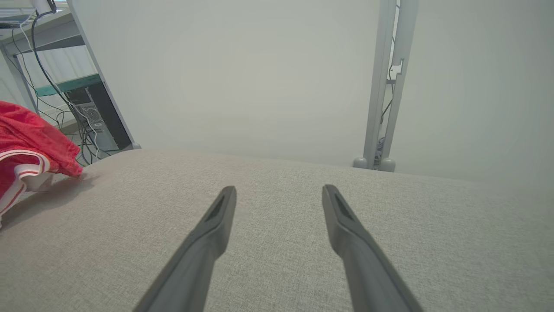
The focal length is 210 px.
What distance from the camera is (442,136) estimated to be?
0.538 meters

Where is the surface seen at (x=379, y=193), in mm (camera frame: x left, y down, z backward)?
(-144, 28, -299)

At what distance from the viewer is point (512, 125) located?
46.4 centimetres

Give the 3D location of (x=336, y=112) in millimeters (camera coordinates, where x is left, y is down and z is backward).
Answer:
(-167, -173, -599)

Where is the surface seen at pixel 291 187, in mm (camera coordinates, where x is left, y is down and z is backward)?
(-23, 21, -326)

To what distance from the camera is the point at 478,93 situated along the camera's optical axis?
461 millimetres

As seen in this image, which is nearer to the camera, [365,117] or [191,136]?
[365,117]

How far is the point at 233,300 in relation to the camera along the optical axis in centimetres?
18.8

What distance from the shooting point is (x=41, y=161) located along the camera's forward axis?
32.7 centimetres

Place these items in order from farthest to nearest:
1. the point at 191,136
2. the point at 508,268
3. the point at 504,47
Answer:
1. the point at 191,136
2. the point at 504,47
3. the point at 508,268

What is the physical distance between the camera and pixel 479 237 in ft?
0.717

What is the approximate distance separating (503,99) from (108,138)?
6.306ft

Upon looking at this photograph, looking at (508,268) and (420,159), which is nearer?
(508,268)

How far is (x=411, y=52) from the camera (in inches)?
18.61

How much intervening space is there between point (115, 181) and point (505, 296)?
56.0 centimetres

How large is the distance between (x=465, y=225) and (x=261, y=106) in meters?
0.573

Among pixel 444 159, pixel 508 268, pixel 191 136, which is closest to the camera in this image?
pixel 508 268

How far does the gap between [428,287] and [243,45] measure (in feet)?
2.140

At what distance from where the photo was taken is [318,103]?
1.975 feet

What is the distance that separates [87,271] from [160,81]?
70.3 centimetres

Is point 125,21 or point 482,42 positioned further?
point 125,21

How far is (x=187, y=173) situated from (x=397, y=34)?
0.543 meters

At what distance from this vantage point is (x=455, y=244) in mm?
214
